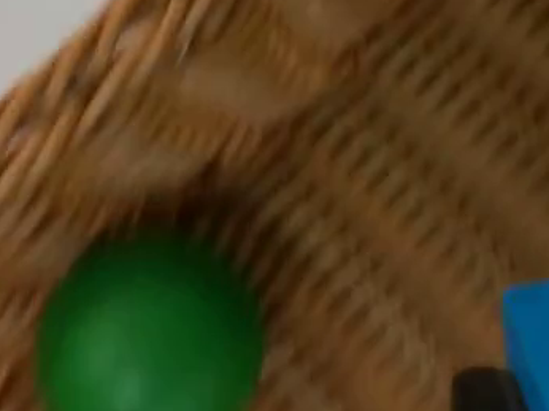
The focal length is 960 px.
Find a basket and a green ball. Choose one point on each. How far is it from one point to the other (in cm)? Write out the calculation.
Basket: pixel (495, 30), depth ≈ 20.1 cm
Green ball: pixel (149, 348), depth ≈ 16.9 cm
Difference across the image ≈ 8.8 cm
Depth difference = 20.1 − 16.9 = 3.2 cm
Straight-line distance = √(difference across the image² + depth difference²) = √(8.8² + 3.2²) = 9.4 cm
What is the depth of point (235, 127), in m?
0.19
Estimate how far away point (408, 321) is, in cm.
20.3
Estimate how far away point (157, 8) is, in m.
0.15
